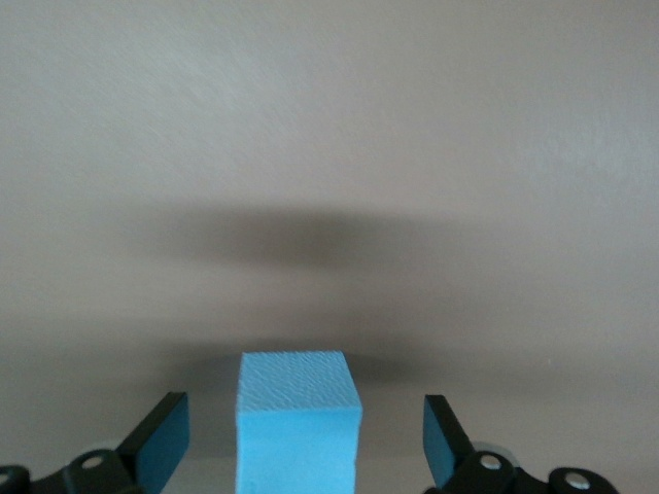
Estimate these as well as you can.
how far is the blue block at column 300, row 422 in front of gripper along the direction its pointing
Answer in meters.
0.019 m
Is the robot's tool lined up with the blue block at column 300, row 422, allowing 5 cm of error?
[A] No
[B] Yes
B
